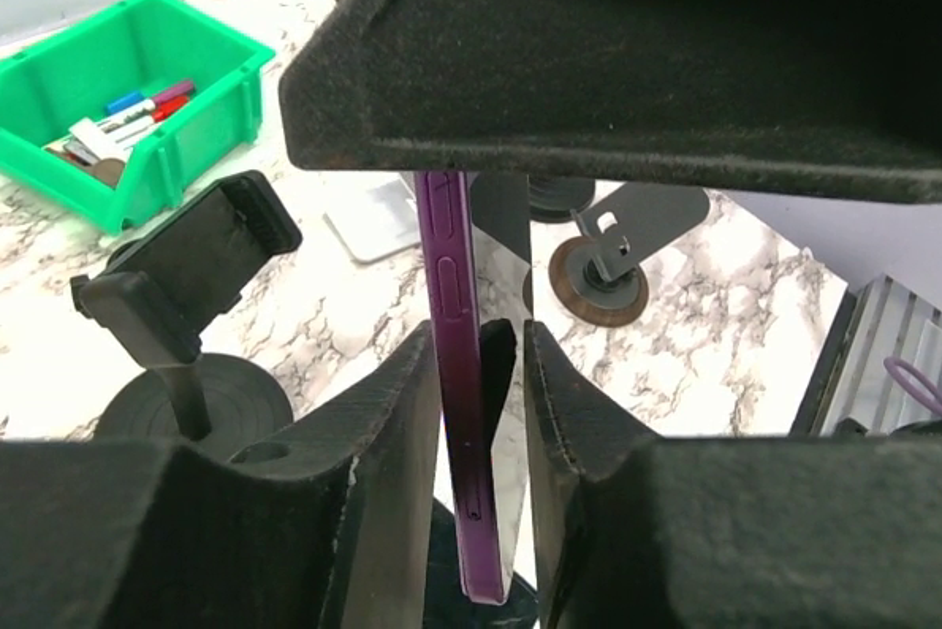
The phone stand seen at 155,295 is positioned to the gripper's left.
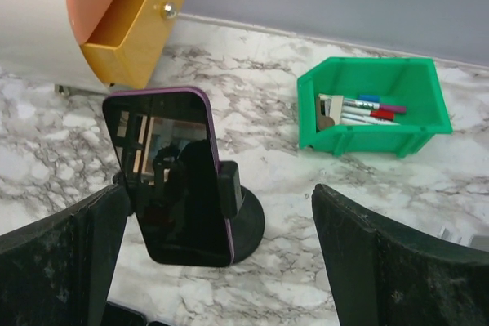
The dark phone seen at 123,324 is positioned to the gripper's left.
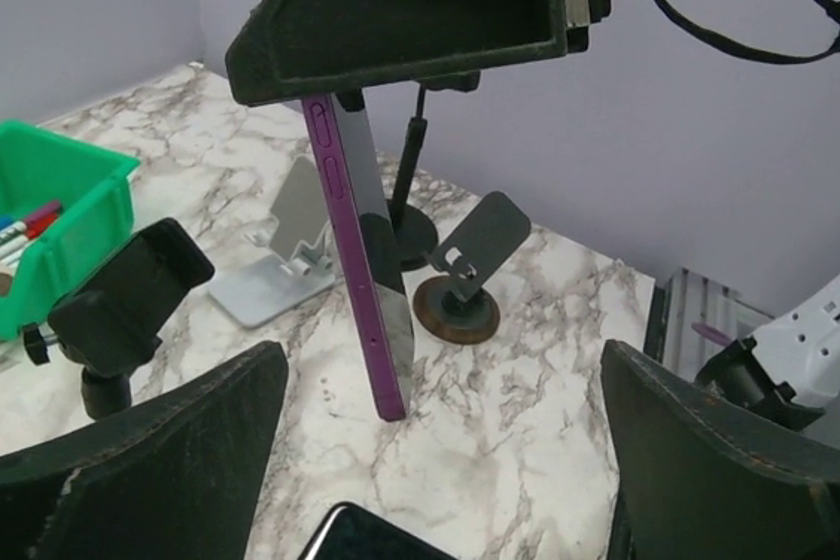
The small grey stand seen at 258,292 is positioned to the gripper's left.
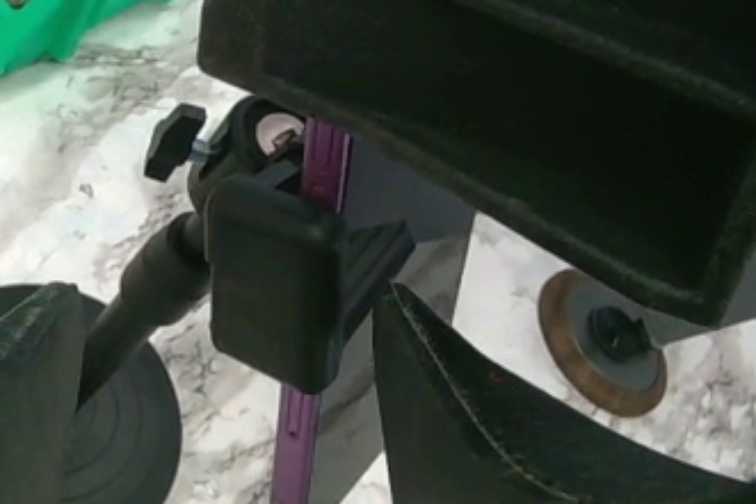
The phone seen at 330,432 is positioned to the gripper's right.
